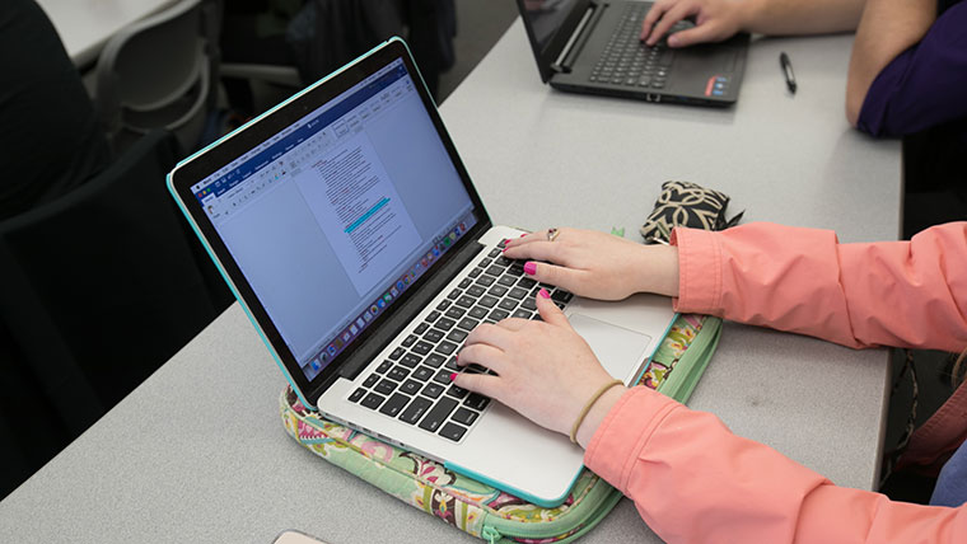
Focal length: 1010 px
how far is the black laptop keyboard @ (438, 348) from the silver laptop @ (389, 271) in real life
Report lengths in metres. Leave out the unit. 0.083
Camera-to-black laptop keyboard @ (438, 348) range (metres)? Leave out the unit. 0.831
Check if the silver laptop @ (389, 271) is closer to camera than the gold bracelet @ (588, 407). No.
How far away does point (274, 277) sit from the point where this was shot (metres)? Leave out the unit. 0.773
I'm wondering how far the gold bracelet @ (588, 407) is from point (274, 277). Report lengths in metres. Leave out the unit. 0.258
What's the distance to point (705, 277) from the camera position (metres)? Leave out the unit. 0.867
